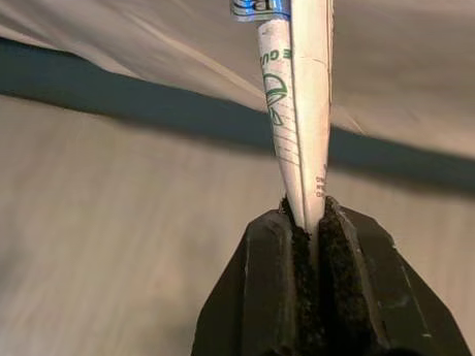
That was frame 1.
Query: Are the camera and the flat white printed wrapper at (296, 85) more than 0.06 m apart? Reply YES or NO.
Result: YES.
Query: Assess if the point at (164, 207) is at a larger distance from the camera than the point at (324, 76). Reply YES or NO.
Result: YES.
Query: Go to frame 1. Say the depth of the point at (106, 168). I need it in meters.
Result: Somewhere near 0.813 m.
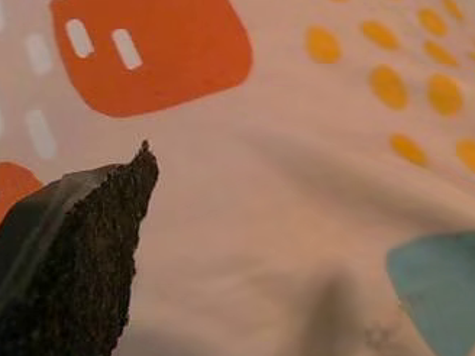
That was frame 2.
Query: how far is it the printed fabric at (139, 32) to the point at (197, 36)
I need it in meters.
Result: approx 0.020 m
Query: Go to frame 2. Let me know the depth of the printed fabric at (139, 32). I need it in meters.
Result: 0.204 m from the camera.
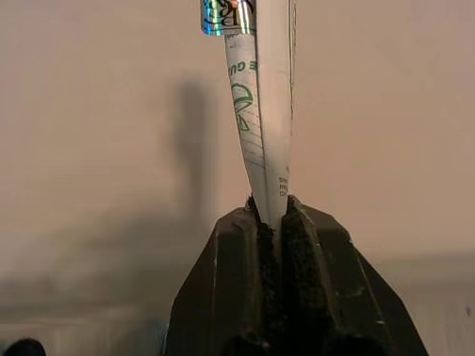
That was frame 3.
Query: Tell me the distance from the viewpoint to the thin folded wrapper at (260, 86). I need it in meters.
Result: That's 0.088 m.
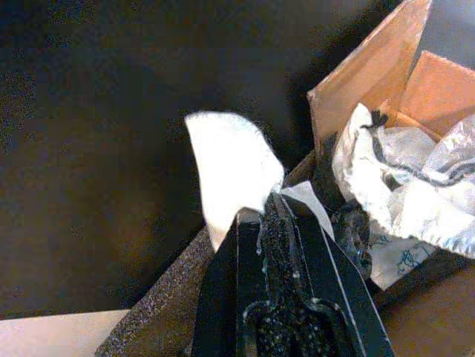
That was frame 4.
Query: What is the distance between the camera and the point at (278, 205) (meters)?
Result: The camera is 0.091 m from the point at (278, 205).
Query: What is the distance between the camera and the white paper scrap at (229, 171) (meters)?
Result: Around 0.104 m.
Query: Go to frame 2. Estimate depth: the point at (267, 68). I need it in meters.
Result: Looks like 0.198 m.
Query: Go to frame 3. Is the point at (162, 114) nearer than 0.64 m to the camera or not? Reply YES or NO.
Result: YES.
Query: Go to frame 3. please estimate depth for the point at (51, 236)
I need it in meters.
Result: 0.235 m.
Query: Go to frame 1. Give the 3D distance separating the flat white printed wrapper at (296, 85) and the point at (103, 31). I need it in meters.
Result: Somewhere around 0.466 m.
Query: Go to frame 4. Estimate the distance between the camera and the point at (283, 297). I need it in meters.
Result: 0.063 m.
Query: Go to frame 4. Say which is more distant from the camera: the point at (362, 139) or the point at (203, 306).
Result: It's the point at (362, 139).
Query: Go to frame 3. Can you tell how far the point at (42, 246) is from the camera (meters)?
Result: 0.234 m.
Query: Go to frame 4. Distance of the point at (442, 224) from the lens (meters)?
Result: It's about 0.243 m away.
